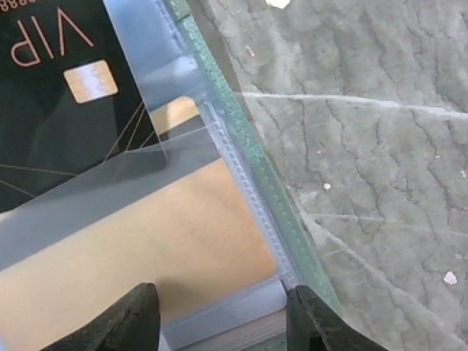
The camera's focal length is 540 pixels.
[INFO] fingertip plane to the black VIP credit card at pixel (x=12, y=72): 0.028 m
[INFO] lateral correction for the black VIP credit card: Left
